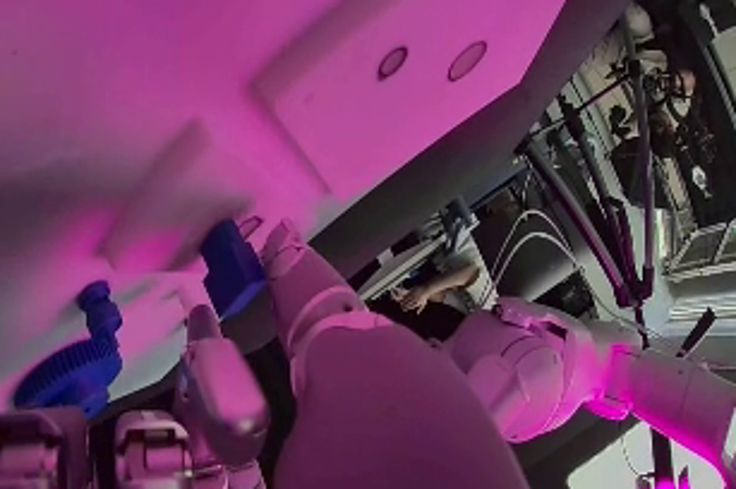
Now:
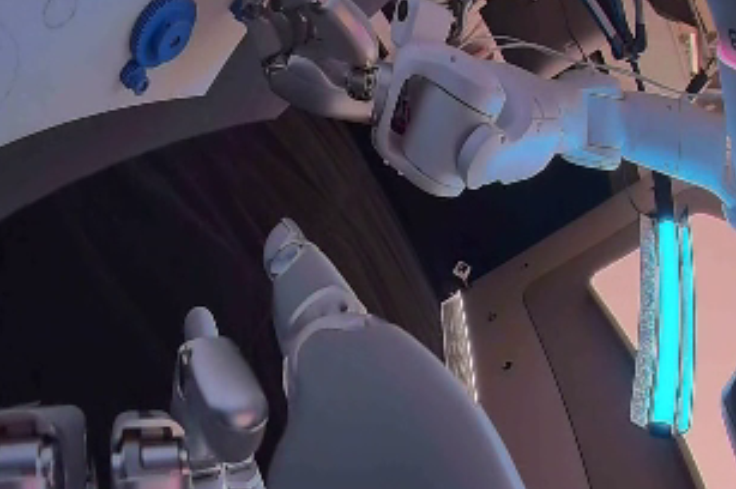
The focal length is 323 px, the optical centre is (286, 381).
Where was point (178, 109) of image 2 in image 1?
[123, 396]
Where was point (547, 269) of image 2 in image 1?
[523, 472]
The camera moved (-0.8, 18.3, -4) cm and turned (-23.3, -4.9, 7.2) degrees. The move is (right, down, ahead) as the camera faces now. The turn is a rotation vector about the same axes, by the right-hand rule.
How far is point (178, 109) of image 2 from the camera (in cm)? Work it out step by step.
Same point in image 1: (123, 396)
Lens distortion: too large to triangulate
Estimated depth ~ 34.0 cm
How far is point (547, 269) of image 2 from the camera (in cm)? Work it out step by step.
Same point in image 1: (523, 472)
Lens distortion: too large to triangulate
Estimated depth ~ 191.4 cm
